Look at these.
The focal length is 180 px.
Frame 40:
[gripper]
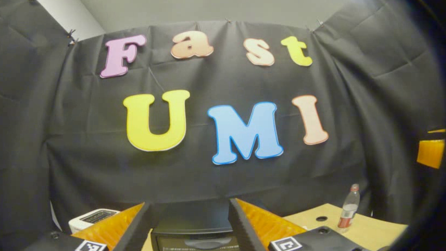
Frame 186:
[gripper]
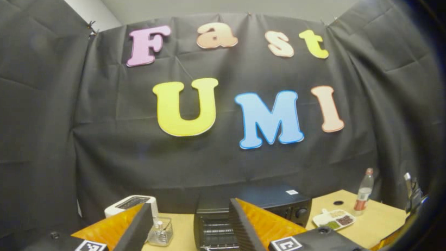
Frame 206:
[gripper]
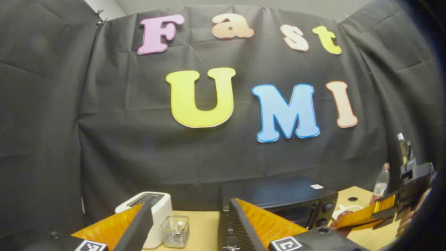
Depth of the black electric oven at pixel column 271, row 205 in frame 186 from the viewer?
The image puts the black electric oven at pixel column 271, row 205 in frame 186 at a depth of 452 mm.
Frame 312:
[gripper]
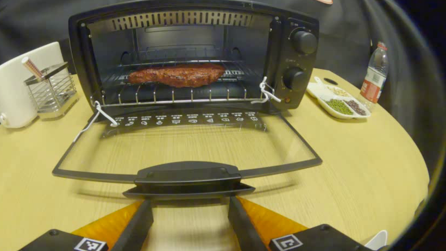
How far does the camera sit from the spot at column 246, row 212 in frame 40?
The spot at column 246, row 212 in frame 40 is at a depth of 124 mm.
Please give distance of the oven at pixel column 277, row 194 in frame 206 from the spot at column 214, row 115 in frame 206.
The actual distance between the oven at pixel column 277, row 194 in frame 206 and the spot at column 214, row 115 in frame 206 is close to 509 mm.
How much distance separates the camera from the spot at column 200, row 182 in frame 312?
Along the camera's viewing axis, the spot at column 200, row 182 in frame 312 is 134 mm out.
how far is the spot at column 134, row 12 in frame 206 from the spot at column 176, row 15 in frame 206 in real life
In the real scene, the spot at column 176, row 15 in frame 206 and the spot at column 134, row 12 in frame 206 are separated by 1821 mm, point to point.
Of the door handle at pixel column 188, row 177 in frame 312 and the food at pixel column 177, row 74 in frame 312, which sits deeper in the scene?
Looking at the door handle at pixel column 188, row 177 in frame 312 and the food at pixel column 177, row 74 in frame 312, the one further back is the food.
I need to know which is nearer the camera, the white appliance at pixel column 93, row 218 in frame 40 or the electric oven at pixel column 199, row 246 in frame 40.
Of the white appliance at pixel column 93, row 218 in frame 40 and the electric oven at pixel column 199, row 246 in frame 40, the lower depth value goes to the electric oven.
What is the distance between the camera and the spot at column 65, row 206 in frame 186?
The spot at column 65, row 206 in frame 186 is at a depth of 523 mm.
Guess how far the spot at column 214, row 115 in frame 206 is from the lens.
Looking through the camera, the spot at column 214, row 115 in frame 206 is about 841 mm away.
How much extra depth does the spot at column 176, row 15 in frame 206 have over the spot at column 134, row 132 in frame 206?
The additional distance from the camera to the spot at column 176, row 15 in frame 206, beyond the spot at column 134, row 132 in frame 206, is 220 mm.
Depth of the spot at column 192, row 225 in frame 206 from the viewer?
In camera coordinates, the spot at column 192, row 225 in frame 206 has a depth of 619 mm.
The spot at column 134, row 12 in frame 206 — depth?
From where the picture was taken, the spot at column 134, row 12 in frame 206 is about 1958 mm away.
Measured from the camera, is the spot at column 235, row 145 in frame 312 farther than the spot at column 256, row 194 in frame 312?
Yes
